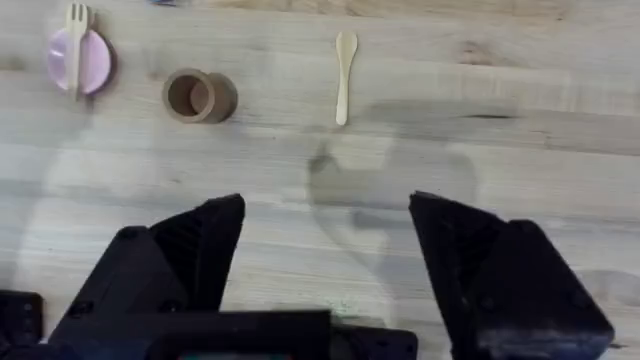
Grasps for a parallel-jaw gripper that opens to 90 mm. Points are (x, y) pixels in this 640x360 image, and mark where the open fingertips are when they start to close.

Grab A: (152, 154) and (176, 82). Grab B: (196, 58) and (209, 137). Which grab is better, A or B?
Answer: B

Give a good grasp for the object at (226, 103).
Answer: [[196, 133], [208, 64]]

